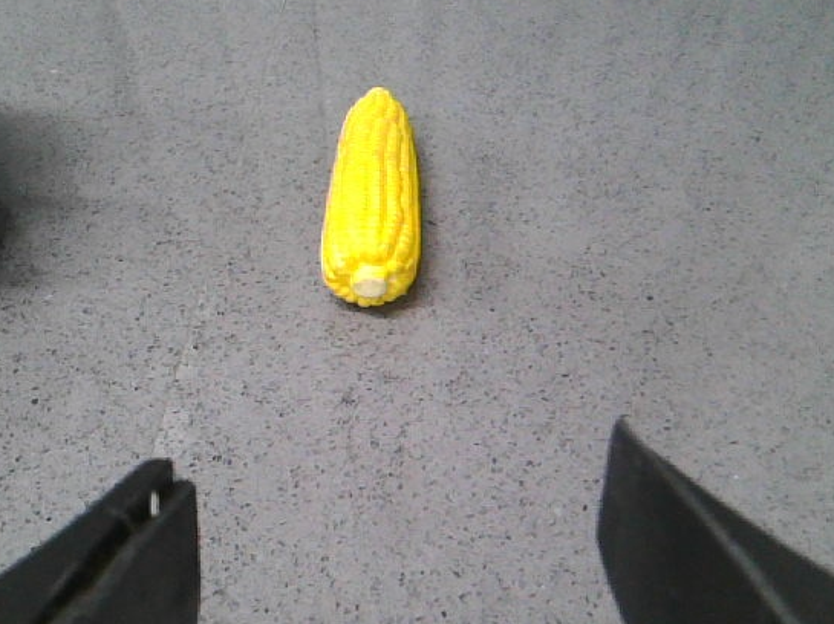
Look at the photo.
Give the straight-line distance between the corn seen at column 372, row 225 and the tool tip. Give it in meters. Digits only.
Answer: 0.261
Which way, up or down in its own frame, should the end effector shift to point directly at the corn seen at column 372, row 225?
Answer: down
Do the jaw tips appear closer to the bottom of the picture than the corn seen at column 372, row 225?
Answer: yes
